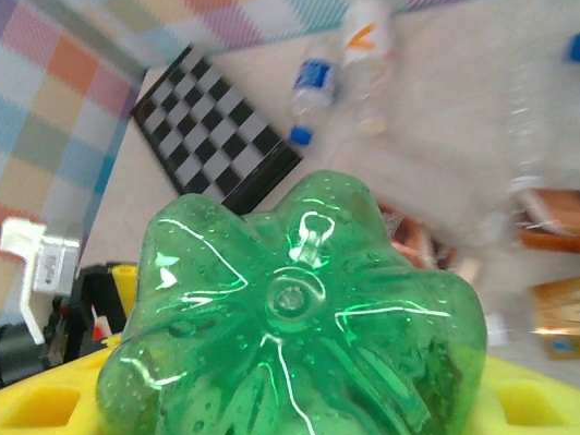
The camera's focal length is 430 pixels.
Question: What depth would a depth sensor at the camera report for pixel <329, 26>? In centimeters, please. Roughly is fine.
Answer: That's 70 centimeters.

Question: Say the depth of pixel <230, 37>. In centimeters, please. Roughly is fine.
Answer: Around 78 centimeters.

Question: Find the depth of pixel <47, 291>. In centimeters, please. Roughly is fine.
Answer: I'd estimate 28 centimeters.

